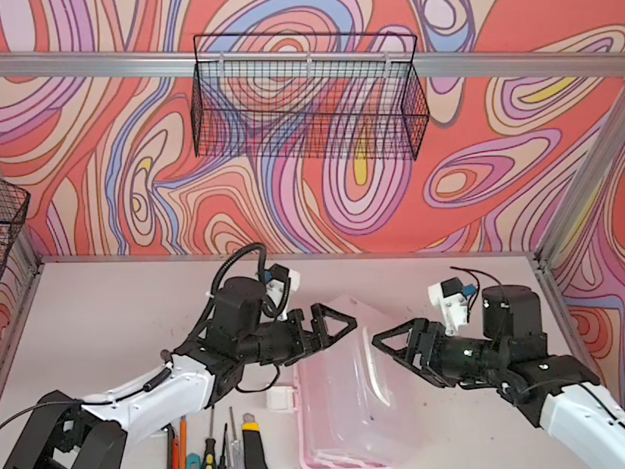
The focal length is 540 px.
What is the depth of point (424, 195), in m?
1.170
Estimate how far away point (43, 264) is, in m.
1.245
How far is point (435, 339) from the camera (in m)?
0.722
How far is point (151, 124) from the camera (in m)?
1.038
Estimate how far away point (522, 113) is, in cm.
102.5
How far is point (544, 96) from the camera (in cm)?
100.7
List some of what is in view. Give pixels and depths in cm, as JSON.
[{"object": "black yellow screwdriver", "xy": [208, 464], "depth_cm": 89.7}]
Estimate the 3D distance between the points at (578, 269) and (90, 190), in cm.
106.5
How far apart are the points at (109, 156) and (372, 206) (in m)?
0.569
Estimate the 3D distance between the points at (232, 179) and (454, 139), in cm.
45.2
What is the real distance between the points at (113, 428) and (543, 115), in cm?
98.3
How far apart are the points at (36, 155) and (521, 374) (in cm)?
95.9
